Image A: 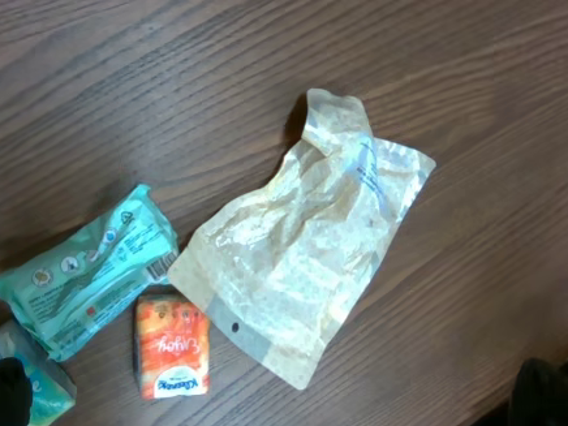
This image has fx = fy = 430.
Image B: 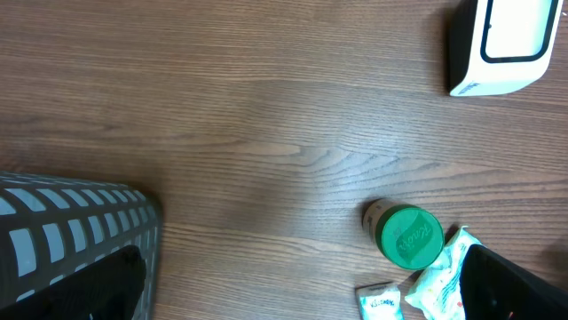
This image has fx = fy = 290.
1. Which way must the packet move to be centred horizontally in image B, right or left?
Left
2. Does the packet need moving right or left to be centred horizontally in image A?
Right
